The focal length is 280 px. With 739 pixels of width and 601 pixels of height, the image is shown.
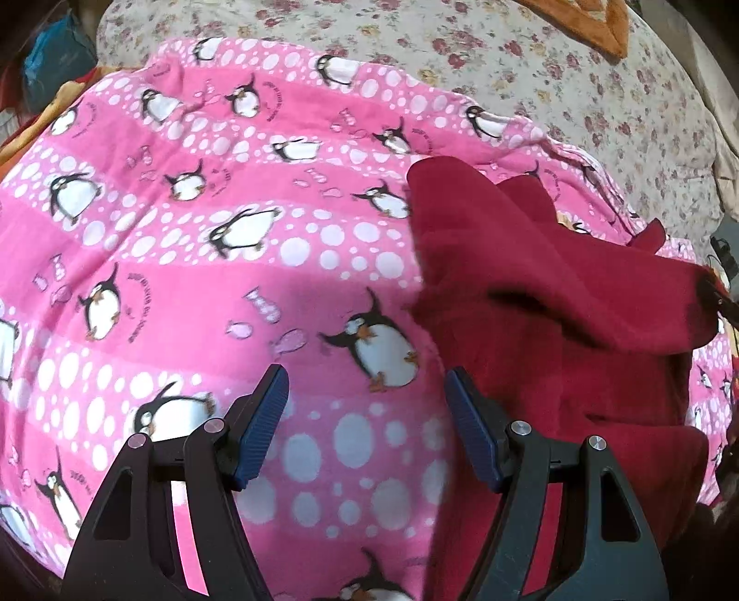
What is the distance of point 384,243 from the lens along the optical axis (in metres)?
0.195

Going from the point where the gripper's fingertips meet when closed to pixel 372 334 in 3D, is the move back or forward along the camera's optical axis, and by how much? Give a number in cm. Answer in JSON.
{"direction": "forward", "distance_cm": 2.1}

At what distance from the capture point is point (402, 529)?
0.323 ft

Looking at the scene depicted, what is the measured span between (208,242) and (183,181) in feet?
0.329

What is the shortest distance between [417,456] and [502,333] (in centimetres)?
7.6

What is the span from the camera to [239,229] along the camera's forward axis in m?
0.179

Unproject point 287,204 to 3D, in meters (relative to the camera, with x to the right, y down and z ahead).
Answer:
(-0.059, -0.074, 0.199)

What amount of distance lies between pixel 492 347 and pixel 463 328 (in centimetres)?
1.8

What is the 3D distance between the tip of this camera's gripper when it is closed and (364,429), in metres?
0.025

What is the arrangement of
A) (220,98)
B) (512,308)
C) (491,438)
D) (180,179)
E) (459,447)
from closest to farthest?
1. (491,438)
2. (459,447)
3. (512,308)
4. (180,179)
5. (220,98)

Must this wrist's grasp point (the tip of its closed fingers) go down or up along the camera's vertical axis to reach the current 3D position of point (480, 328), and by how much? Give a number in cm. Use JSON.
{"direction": "up", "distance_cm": 2.2}

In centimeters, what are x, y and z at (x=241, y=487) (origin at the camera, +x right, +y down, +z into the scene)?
(-3.4, 5.1, 6.1)

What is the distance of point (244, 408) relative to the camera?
8.3cm

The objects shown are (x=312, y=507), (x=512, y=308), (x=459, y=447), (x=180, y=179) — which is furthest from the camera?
(x=180, y=179)

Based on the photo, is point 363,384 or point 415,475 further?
point 363,384

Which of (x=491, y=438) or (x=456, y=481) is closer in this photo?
(x=491, y=438)

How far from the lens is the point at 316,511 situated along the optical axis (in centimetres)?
9.8

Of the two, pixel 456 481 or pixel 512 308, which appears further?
pixel 512 308

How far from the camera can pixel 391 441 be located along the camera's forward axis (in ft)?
0.395

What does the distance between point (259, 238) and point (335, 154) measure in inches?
6.00

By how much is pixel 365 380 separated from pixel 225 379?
2.67 inches

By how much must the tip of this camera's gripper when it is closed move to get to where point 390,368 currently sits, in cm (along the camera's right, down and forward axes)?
(1.3, -0.2, 1.1)

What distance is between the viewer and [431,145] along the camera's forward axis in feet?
0.965

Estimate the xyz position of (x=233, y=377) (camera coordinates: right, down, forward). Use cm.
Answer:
(-6.3, 3.5, 12.1)

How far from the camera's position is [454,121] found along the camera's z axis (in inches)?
10.66

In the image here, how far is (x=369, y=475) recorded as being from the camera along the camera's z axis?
0.111 m

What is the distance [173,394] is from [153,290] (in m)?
0.078
